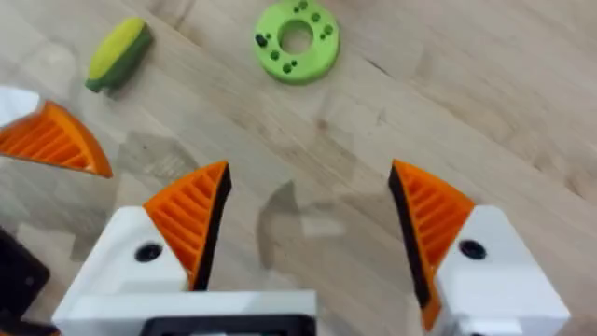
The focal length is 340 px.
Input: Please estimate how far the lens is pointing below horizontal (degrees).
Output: 83
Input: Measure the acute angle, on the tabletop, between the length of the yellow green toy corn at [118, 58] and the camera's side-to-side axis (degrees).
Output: 58
